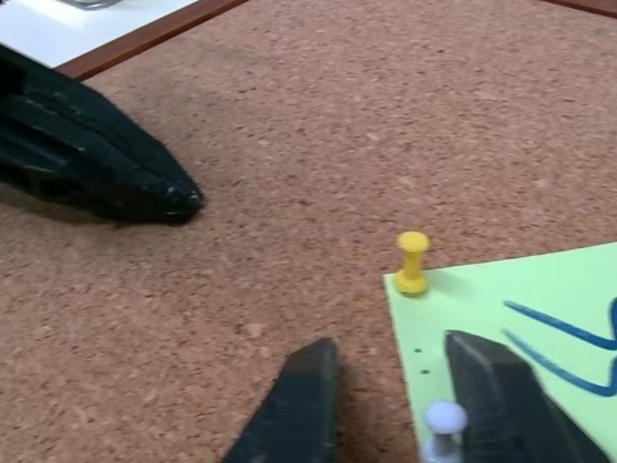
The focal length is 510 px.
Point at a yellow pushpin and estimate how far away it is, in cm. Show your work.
Location: (413, 263)
Opposite edges: (409, 296), (413, 232)
Size in the image = sqrt((413 - 409)^2 + (296 - 232)^2) = 64 px
Real size ≈ 1.5 cm
Depth = focal length * real size / size in the image = 510 * 1.5 / 64 = 12.0 cm
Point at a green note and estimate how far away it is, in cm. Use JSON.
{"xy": [580, 365], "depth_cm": 10.3}
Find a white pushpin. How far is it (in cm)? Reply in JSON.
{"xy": [441, 436], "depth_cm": 8.4}
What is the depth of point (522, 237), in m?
0.126
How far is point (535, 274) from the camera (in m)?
0.118
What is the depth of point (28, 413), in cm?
11.1
